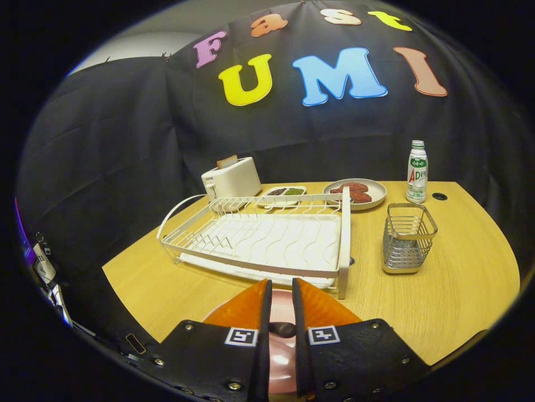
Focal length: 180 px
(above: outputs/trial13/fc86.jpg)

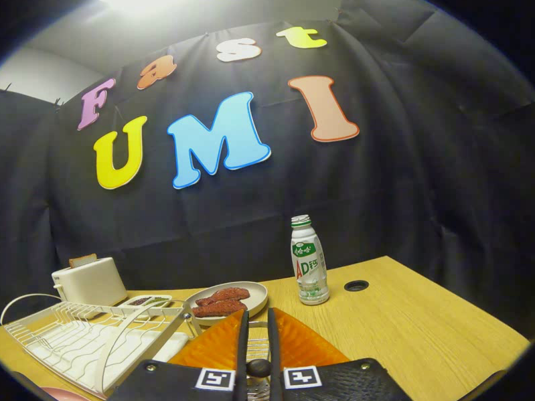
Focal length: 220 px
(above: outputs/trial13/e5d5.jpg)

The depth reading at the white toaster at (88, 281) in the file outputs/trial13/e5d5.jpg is 41 centimetres.
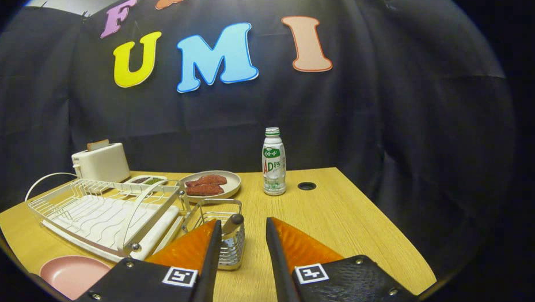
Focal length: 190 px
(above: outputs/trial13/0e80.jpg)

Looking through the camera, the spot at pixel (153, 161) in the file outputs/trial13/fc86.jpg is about 88 centimetres away.
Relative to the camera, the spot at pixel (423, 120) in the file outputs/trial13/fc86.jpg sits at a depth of 42 centimetres.
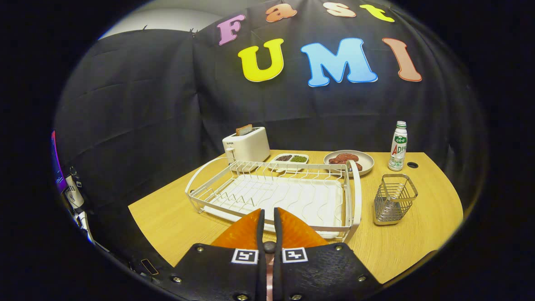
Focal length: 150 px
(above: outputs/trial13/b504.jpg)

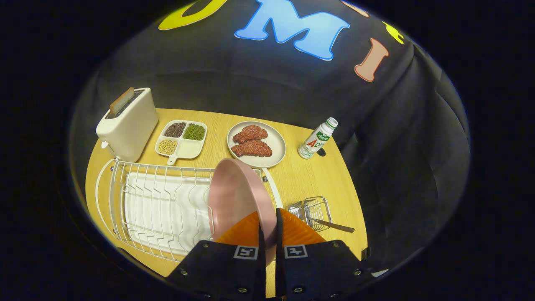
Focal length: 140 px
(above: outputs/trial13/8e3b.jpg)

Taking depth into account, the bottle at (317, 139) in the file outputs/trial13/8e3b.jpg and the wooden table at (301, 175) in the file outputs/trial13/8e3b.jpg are 15 centimetres apart.
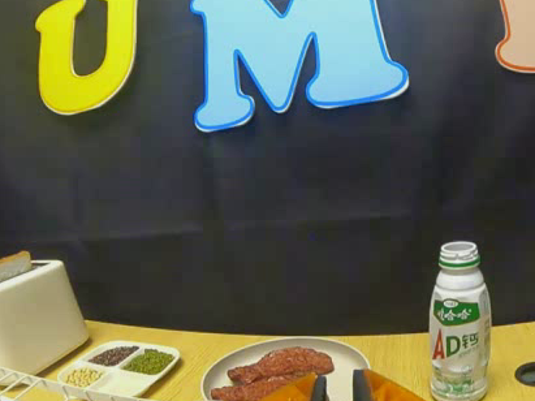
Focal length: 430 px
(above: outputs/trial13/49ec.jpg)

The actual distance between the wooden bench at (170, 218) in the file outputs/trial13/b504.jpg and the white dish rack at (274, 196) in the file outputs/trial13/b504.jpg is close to 34 centimetres.
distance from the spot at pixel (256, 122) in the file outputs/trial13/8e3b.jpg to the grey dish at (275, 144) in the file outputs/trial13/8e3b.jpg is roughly 12 centimetres
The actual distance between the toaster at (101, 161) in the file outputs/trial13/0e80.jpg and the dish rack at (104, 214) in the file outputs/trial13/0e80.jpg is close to 26 centimetres.
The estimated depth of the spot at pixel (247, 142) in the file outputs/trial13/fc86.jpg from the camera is 84 centimetres.
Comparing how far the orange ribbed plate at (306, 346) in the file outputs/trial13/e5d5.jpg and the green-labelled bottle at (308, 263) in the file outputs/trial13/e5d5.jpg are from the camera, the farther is the green-labelled bottle.
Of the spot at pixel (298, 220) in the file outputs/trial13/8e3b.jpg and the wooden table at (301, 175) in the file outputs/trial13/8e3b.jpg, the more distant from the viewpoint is the wooden table at (301, 175) in the file outputs/trial13/8e3b.jpg.
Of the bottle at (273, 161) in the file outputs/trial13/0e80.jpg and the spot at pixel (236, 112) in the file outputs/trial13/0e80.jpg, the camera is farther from the spot at pixel (236, 112) in the file outputs/trial13/0e80.jpg.
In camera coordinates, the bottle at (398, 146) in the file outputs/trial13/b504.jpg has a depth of 37 centimetres.
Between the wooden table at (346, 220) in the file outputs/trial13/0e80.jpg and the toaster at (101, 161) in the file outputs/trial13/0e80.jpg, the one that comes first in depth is the wooden table.
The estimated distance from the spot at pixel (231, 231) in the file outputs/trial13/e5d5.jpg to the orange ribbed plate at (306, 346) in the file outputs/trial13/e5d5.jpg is 57 centimetres.
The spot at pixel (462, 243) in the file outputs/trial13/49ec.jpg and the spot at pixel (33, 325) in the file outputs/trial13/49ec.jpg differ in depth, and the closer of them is the spot at pixel (462, 243) in the file outputs/trial13/49ec.jpg.
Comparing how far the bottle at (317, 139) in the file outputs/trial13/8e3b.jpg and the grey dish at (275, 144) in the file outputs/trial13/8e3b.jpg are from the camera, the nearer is the bottle.
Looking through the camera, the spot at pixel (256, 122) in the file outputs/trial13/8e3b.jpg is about 51 centimetres away.
